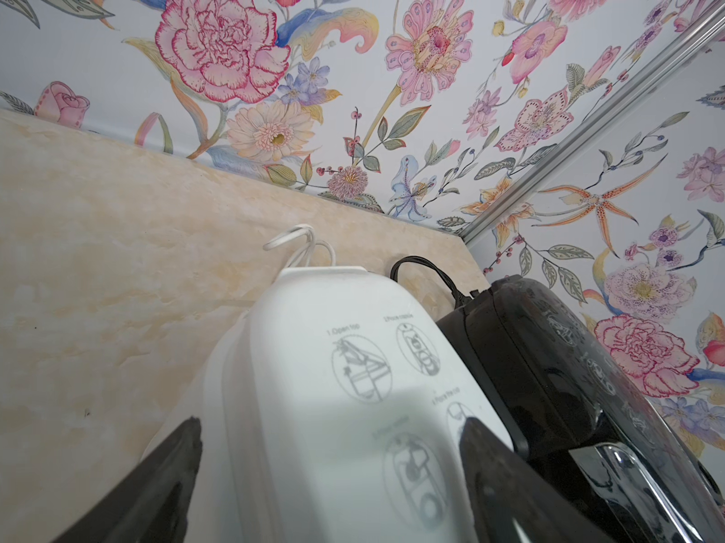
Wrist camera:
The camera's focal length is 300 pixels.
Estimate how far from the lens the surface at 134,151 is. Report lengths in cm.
about 38.1 centimetres
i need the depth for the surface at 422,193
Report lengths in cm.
about 74.4 centimetres
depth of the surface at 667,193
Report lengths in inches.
about 26.0 inches
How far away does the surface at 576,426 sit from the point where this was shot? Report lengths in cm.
about 19.5 centimetres
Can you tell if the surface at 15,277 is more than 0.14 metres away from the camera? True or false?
true
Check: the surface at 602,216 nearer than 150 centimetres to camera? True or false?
true
